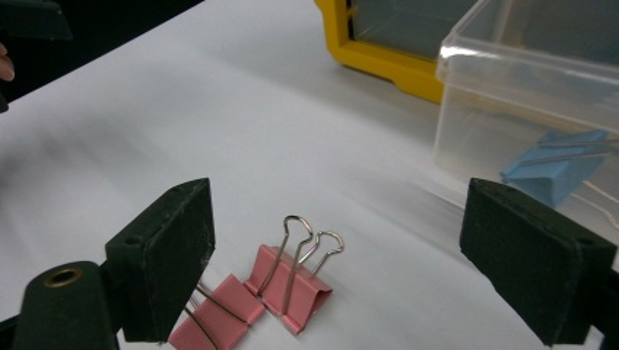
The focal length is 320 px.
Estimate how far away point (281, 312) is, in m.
0.16
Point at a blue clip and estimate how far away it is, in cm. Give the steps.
Location: (558, 171)
Opposite edges: (540, 140), (578, 185)
Size in pixels = √((578 - 540)² + (185 - 140)²) = 59 px
Physical size ≈ 2.4 cm
Depth = focal length · physical size / size in pixels = 320 · 2.4 / 59 = 13.0 cm
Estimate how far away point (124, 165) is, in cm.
26.4
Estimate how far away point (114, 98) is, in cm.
33.5
